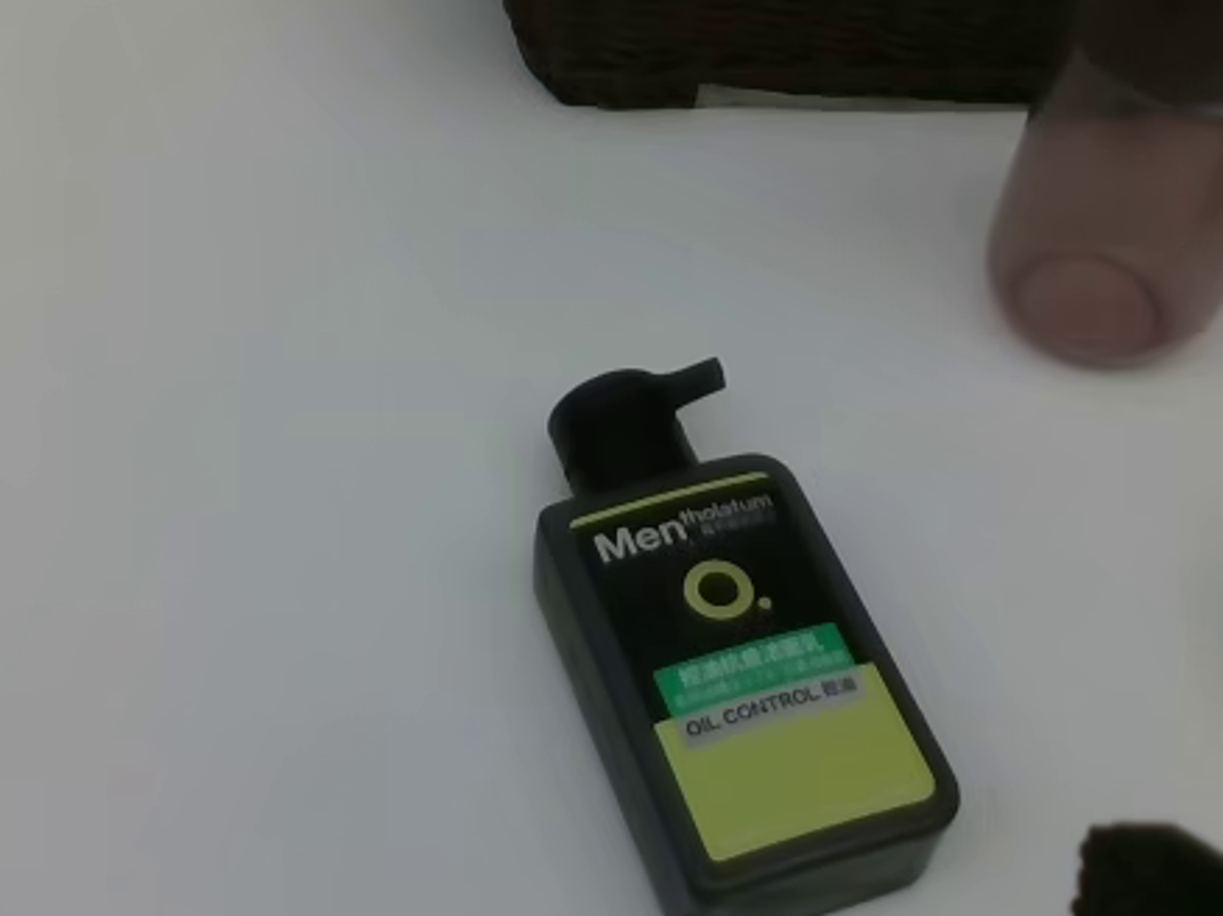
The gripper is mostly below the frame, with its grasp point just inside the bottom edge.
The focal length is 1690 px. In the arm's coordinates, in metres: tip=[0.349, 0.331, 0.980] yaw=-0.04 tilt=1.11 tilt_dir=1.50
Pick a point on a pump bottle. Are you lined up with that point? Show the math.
Pump bottle: pixel (741, 707)
Where the gripper would land if it went straight down: below the picture
Gap right in the picture ≈ 0.067 m
Gap up in the picture ≈ 0.145 m
Picture right, in the arm's axes = (cos(yaw), sin(yaw)) = (cos(-0.04), sin(-0.04)) = (0.999, -0.040)
Picture up, in the arm's axes = (-sin(yaw), cos(yaw)) = (0.040, 0.999)
Move = gap right × picture right + gap up × picture up = 0.067 × (0.999, -0.040) + 0.145 × (0.040, 0.999) = (0.073, 0.142) m
Target = tip + move = (0.349, 0.331) + (0.073, 0.142) = (0.422, 0.473) m
Distance to move = √(0.073² + 0.142²) = 0.160 m
Lined up (within 0.02 m)? 0.160 ≥ 0.02, so no
